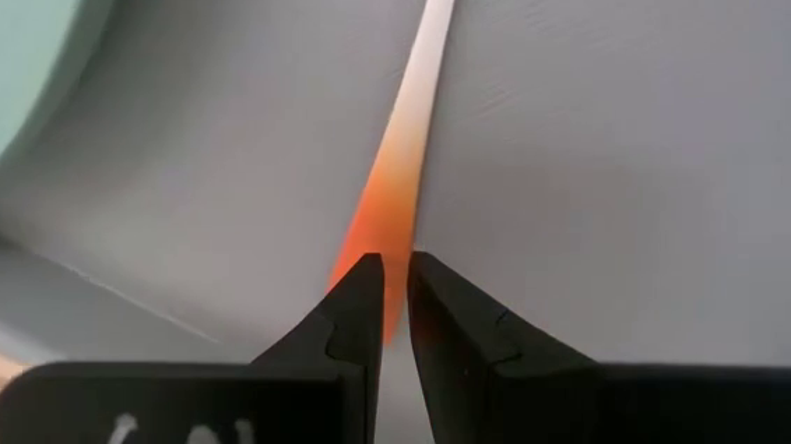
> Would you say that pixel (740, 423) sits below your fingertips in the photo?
Yes.
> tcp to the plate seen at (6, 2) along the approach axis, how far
3.4 cm.
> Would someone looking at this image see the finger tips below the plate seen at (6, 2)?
Yes.
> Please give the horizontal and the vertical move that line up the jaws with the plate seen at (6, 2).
Left: 10.3 cm / up: 6.2 cm.
